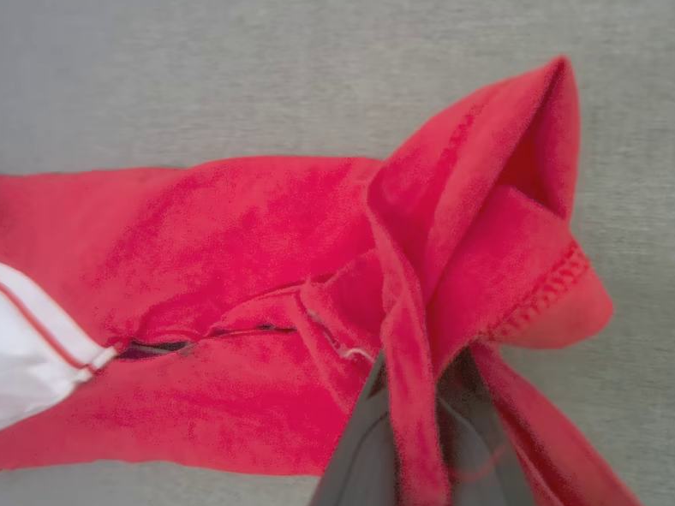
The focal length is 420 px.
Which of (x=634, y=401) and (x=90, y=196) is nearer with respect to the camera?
(x=634, y=401)

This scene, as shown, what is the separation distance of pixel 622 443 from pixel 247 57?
23.4cm

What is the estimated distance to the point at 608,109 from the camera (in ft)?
0.478

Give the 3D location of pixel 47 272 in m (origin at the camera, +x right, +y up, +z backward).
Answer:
(-0.138, -0.010, -0.230)

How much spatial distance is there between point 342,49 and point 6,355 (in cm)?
21.6

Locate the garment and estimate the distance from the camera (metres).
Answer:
(233, 234), 0.193 metres

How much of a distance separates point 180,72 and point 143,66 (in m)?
0.025

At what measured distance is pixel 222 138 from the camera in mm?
214

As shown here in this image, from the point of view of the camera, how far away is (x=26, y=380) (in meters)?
0.221

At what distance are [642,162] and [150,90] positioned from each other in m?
0.234

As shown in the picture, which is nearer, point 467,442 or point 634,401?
point 467,442

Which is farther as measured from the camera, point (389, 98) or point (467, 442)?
point (389, 98)

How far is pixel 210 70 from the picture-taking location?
223 millimetres

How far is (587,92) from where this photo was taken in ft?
0.490

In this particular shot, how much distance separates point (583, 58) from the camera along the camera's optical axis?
0.152m

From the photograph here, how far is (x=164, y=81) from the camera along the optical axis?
0.767 feet

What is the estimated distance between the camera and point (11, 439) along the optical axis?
9.49 inches

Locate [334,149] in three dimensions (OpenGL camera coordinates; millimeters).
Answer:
(-1, 45, -190)
